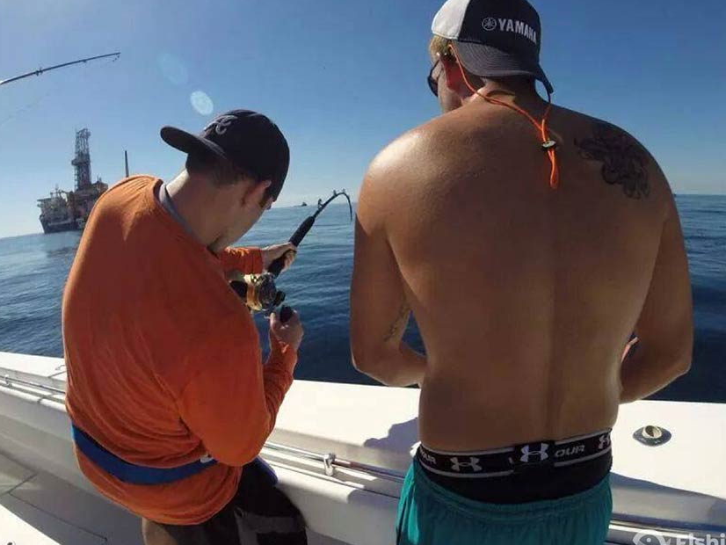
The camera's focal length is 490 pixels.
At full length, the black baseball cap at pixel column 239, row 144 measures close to 268 millimeters.
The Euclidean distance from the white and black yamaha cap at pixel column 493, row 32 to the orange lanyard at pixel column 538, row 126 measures 189 millimeters.
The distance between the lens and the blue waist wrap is 1028 millimeters.
